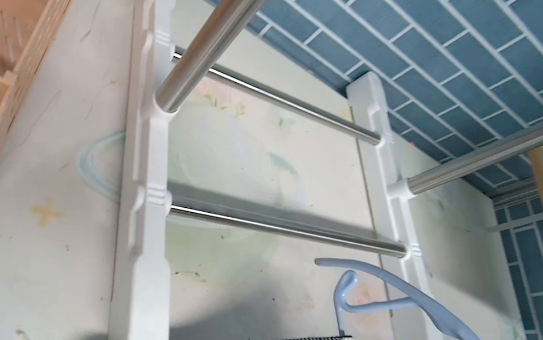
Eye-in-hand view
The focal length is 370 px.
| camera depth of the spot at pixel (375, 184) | 57 centimetres |
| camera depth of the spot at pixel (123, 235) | 29 centimetres |
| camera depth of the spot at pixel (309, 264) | 44 centimetres |
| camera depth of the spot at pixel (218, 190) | 39 centimetres |
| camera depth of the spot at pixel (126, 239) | 28 centimetres |
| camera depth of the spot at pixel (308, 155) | 52 centimetres |
